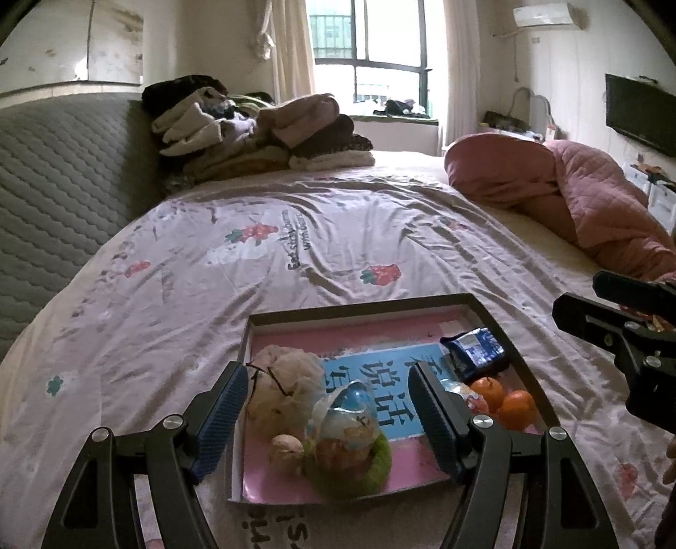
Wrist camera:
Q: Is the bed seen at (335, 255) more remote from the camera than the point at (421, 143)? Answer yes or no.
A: no
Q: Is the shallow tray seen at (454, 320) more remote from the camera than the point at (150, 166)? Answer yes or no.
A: no
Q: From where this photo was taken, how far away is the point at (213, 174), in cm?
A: It's 109.2 cm away.
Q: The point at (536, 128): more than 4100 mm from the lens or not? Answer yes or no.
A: no
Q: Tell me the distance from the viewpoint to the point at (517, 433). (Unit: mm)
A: 65 mm, roughly.
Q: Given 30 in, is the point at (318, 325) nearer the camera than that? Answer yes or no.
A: yes
